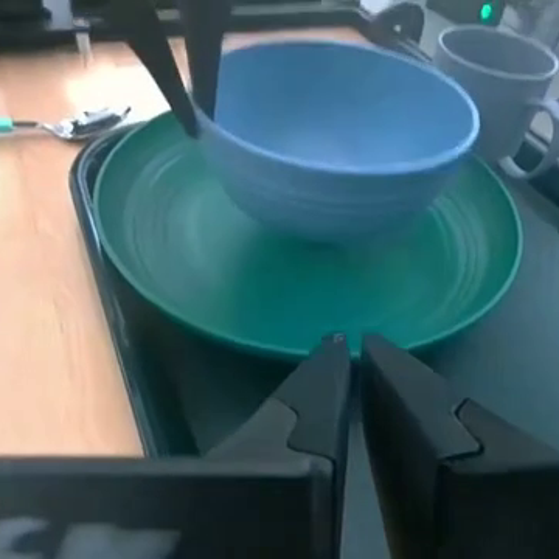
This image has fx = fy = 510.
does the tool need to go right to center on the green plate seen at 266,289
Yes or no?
no
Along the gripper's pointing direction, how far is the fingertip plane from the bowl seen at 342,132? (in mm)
about 231 mm
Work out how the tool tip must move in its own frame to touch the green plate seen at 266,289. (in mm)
left by 35 mm, down by 52 mm, forward by 172 mm
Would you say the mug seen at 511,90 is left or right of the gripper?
right
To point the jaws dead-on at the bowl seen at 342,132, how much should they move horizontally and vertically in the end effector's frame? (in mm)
right by 10 mm, up by 30 mm
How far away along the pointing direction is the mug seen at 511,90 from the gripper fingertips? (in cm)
about 26.9 cm
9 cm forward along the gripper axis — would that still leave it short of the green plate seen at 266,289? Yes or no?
yes
